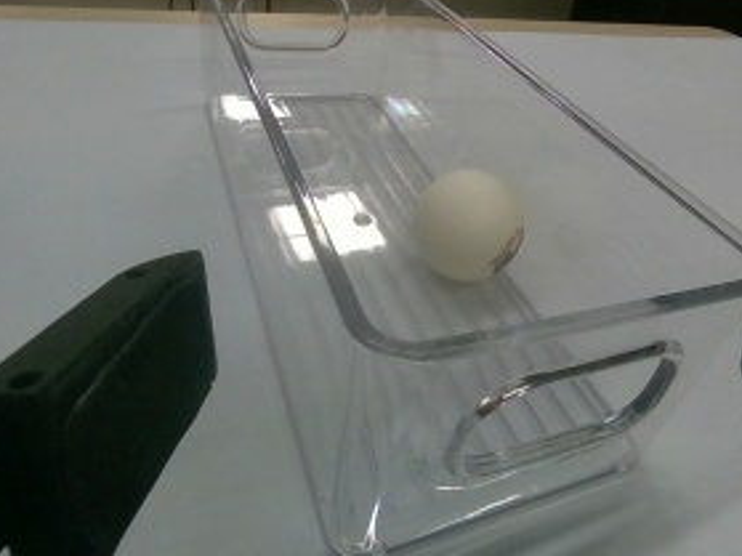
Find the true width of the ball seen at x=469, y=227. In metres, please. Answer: 0.038 metres
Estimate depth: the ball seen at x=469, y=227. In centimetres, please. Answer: 19.6 centimetres
